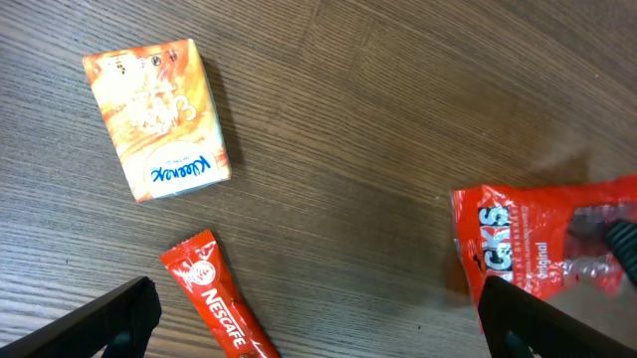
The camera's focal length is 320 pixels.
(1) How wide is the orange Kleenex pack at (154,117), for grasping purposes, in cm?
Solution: 5.2 cm
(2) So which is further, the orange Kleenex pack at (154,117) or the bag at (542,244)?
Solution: The bag
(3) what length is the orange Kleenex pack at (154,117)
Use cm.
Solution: 7.4 cm
